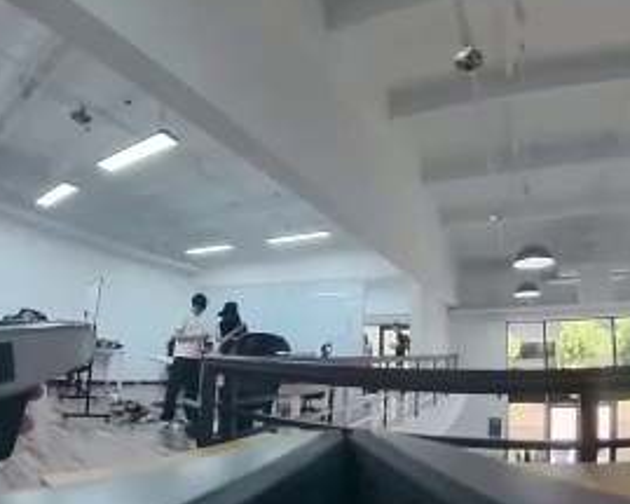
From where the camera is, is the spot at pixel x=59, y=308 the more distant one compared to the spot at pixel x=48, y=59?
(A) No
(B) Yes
B
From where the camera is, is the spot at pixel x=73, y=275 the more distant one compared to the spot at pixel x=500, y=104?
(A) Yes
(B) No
A
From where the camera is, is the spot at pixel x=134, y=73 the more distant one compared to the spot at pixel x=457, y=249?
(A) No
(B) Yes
A
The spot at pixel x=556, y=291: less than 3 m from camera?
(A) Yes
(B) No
B
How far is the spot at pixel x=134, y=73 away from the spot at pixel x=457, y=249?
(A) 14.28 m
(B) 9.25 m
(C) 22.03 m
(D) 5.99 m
D
